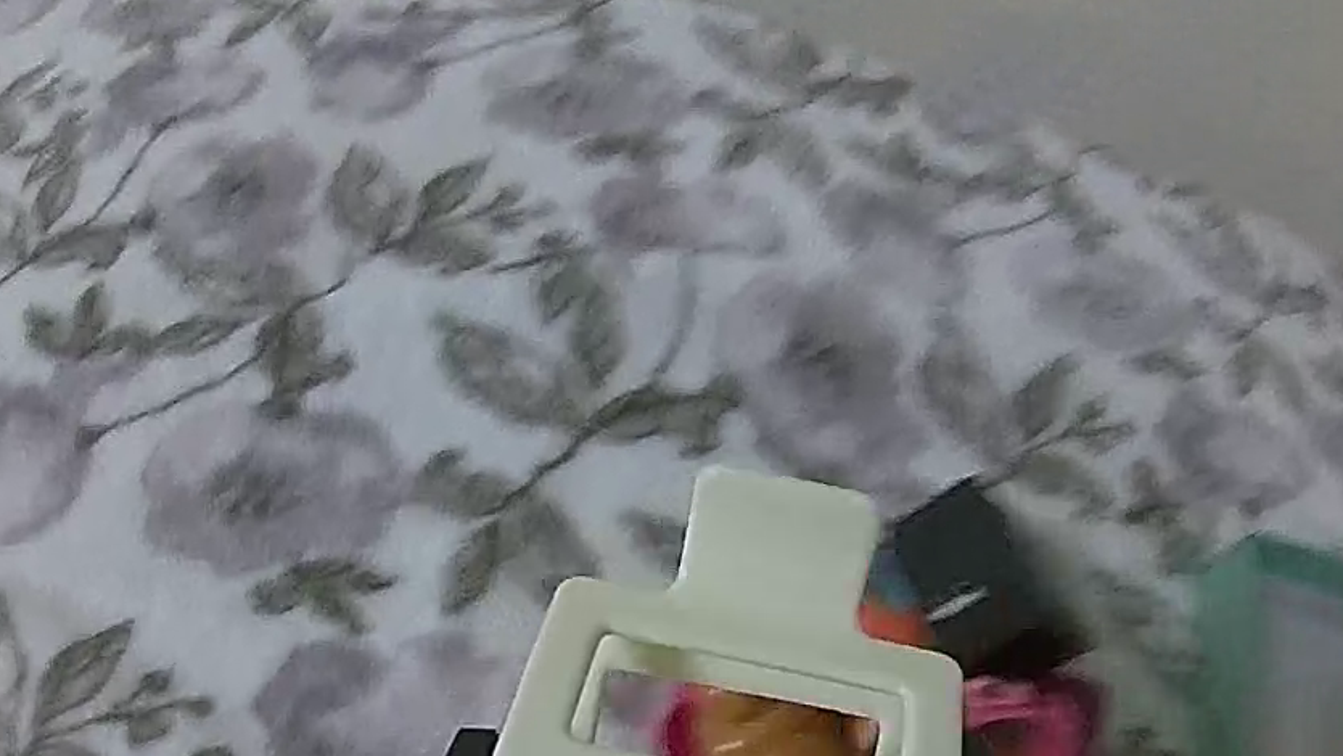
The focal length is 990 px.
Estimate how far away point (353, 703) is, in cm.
22.9
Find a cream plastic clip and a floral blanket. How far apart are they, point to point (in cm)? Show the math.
Cream plastic clip: at (755, 612), depth ≈ 12.1 cm
Floral blanket: at (12, 459), depth ≈ 24.0 cm
Difference in the image plane ≈ 21.4 cm
Depth difference = 24.0 - 12.1 = 11.9 cm
Total distance = sqrt(difference in the image plane^2 + depth difference^2) = sqrt(21.4^2 + 11.9^2) = 24.5 cm
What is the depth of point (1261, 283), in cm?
38.6
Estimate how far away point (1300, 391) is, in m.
0.355
